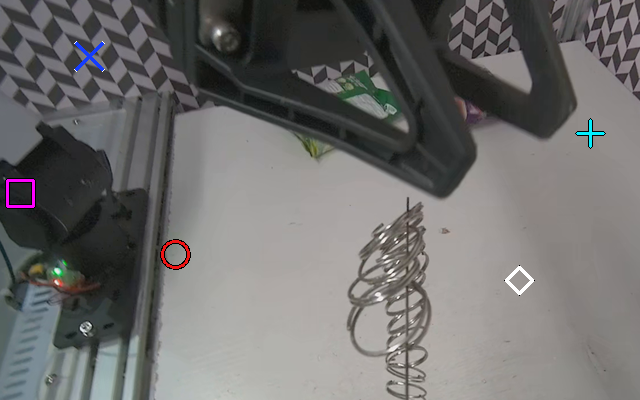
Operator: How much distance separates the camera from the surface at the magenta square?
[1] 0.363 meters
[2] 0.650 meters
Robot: 1
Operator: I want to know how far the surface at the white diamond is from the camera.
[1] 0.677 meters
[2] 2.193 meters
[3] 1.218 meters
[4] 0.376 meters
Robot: 4
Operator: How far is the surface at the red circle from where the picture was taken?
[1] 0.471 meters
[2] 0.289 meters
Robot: 1
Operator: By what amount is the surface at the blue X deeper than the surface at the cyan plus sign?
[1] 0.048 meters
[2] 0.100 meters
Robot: 2
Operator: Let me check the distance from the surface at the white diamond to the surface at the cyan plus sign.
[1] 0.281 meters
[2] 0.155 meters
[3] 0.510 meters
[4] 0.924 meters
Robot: 1
